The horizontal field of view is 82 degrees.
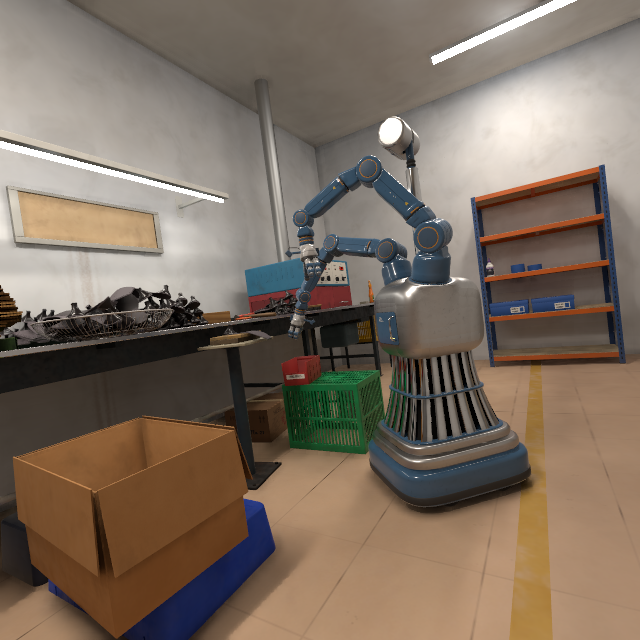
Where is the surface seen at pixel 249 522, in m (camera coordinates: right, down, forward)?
(-0.214, 0.615, 1.113)

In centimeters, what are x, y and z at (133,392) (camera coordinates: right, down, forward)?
(-118.7, 46.1, 233.3)

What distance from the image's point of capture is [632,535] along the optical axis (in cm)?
104.1

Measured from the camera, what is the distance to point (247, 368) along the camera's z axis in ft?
10.633

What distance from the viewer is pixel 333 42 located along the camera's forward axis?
285.7 centimetres

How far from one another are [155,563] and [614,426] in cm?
204.7

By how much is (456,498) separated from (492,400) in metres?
1.363

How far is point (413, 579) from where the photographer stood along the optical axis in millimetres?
984

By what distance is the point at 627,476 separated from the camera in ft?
4.399

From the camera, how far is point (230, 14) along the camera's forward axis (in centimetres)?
247.1

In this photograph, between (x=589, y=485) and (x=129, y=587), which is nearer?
(x=129, y=587)

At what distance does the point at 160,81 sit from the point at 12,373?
99.10 inches

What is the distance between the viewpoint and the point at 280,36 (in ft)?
8.938

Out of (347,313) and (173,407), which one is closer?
(173,407)

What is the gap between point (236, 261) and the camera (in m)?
3.253

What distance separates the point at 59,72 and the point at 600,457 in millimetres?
3402

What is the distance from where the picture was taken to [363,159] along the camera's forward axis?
1.330 m

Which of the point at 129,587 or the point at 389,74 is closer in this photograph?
the point at 129,587

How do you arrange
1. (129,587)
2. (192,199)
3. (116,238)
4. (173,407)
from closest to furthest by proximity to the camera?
(129,587), (116,238), (173,407), (192,199)

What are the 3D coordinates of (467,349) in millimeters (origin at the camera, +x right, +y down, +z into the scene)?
(557, 111, 1383)

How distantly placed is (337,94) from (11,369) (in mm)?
3546

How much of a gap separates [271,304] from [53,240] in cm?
123.1

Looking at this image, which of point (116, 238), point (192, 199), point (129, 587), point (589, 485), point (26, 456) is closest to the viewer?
point (129, 587)
